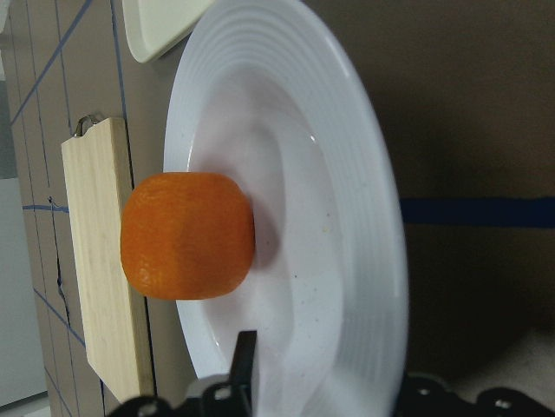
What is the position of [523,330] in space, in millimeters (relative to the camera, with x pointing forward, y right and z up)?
(130, 78, -41)

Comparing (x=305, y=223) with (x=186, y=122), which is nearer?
(x=305, y=223)

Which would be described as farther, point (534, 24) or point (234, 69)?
point (234, 69)

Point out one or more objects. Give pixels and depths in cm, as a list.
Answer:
- round plate (347, 217): 11.8 cm

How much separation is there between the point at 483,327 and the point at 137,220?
15.3cm

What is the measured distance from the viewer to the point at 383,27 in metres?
0.158

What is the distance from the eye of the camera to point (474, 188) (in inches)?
5.40

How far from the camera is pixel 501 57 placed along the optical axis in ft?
0.412

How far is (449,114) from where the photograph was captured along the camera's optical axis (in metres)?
0.141

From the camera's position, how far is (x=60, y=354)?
0.885 m

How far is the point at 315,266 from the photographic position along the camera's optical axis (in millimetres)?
185

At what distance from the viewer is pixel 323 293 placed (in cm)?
18.1

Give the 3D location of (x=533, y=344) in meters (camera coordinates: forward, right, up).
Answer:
(0.128, 0.081, -0.045)

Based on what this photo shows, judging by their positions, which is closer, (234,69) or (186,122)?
(234,69)

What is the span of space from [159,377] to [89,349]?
23.0 centimetres

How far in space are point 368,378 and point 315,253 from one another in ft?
0.241

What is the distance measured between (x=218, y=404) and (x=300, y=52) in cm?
10.9

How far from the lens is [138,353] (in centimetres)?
41.8
